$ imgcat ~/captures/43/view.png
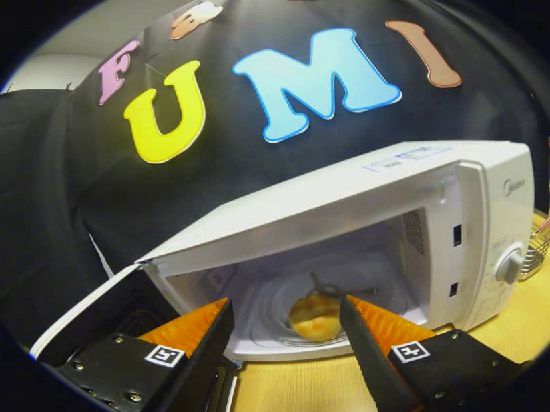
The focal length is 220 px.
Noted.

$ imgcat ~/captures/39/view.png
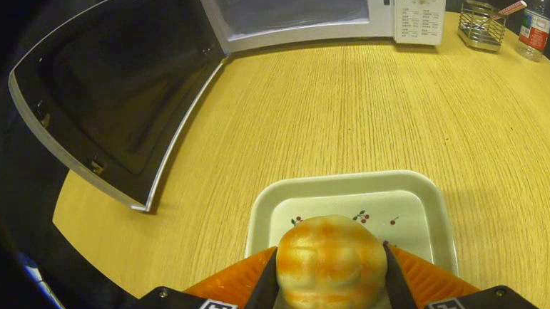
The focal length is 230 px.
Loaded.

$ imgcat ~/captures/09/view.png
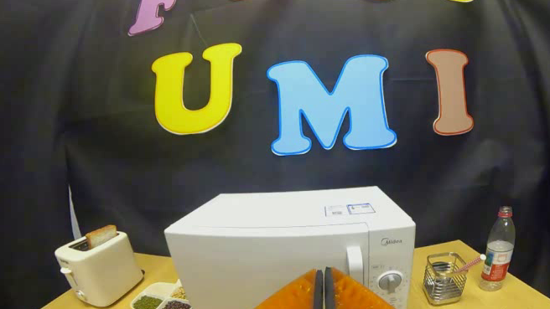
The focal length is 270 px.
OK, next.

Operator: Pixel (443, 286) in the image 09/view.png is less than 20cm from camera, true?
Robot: No
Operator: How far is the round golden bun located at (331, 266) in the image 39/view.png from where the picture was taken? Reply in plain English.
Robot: The photo places the round golden bun located at (331, 266) in the image 39/view.png at a depth of 10.2cm.
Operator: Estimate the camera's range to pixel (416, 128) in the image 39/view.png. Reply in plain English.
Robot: Pixel (416, 128) in the image 39/view.png appears at a camera distance of 20.7cm.
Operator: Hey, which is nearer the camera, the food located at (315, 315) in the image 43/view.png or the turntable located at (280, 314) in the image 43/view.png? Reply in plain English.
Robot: Weighing the food located at (315, 315) in the image 43/view.png against the turntable located at (280, 314) in the image 43/view.png for camera distance, the nearer is the food.
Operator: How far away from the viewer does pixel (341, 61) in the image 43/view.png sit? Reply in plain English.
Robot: Along the camera's viewing axis, pixel (341, 61) in the image 43/view.png is 40.5cm out.
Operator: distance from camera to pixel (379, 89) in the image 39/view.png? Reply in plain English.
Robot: The distance from the camera to pixel (379, 89) in the image 39/view.png comes out to 25.7cm.
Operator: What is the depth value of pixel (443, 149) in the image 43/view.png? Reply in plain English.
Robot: In camera coordinates, pixel (443, 149) in the image 43/view.png has a depth of 16.7cm.
